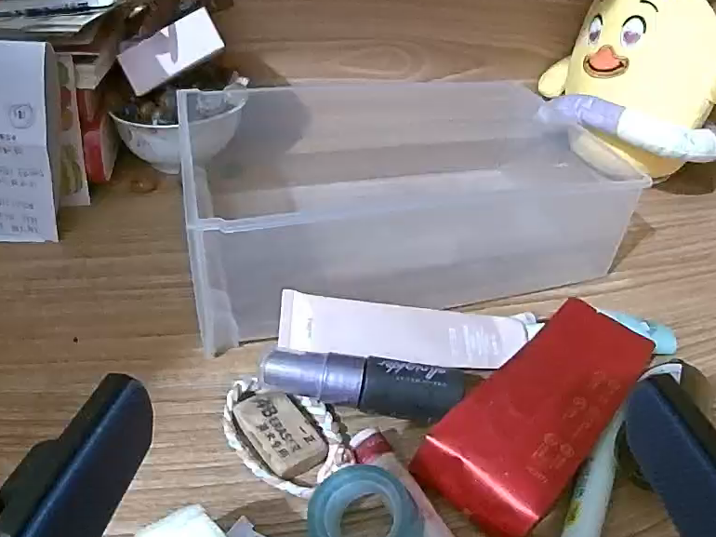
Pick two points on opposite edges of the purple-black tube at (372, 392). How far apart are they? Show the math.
True size: about 2.4 cm
Opposite edges: (370, 414), (377, 357)
Size in the image = sqrt((377 - 370)^2 + (414 - 357)^2) = 57 px
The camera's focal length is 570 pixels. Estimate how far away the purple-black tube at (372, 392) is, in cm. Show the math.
Distance from the camera = focal length * true size / size in the image = 570 * 2.4 / 57 = 24.0 cm
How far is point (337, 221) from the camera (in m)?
0.247
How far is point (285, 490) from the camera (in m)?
0.206
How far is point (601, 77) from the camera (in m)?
0.431
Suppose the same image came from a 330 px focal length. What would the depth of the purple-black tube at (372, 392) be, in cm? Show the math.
Distance from the camera = focal length * true size / size in the image = 330 * 2.4 / 57 = 13.9 cm
